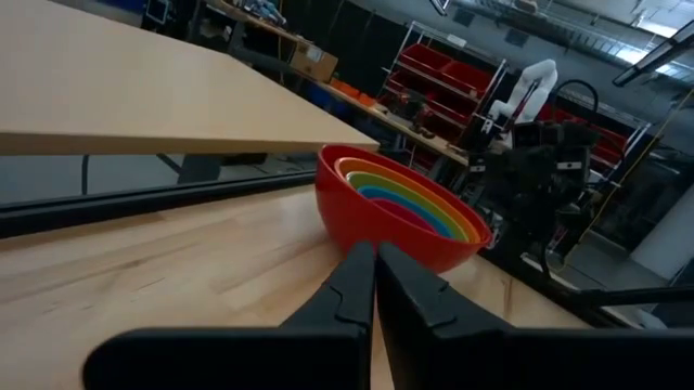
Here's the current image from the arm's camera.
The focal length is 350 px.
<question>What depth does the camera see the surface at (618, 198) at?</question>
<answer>175.8 in.</answer>
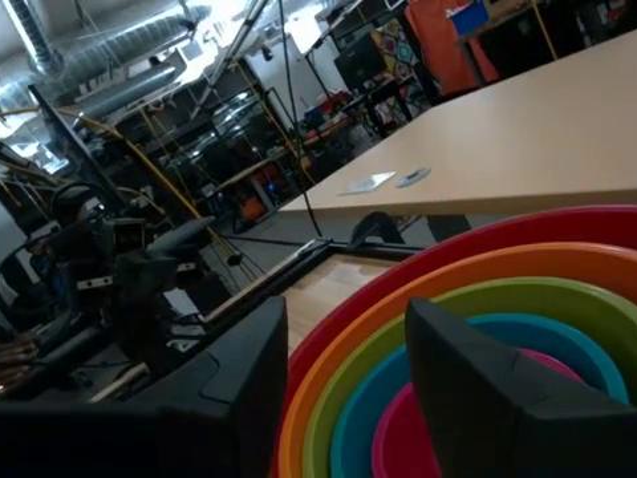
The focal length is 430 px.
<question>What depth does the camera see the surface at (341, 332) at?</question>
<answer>13.1 in.</answer>
